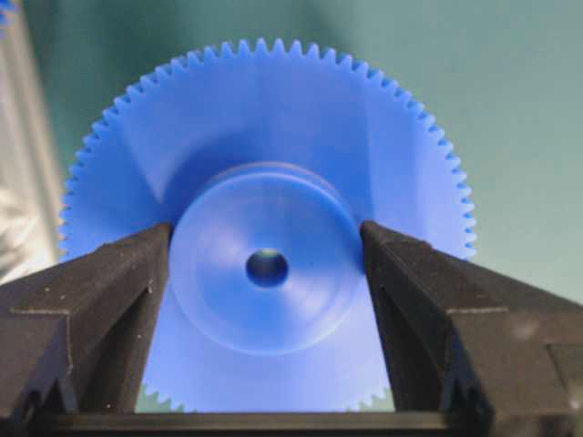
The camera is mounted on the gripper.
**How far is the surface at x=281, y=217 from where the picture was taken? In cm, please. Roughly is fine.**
15 cm from the camera.

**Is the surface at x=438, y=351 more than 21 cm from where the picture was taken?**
No.

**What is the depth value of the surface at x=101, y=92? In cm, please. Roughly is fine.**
Maybe 22 cm.

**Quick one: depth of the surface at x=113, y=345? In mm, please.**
Roughly 134 mm.

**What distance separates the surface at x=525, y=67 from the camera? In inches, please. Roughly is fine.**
The depth is 8 in.

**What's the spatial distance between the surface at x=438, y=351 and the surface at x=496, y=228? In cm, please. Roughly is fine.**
That's roughly 14 cm.

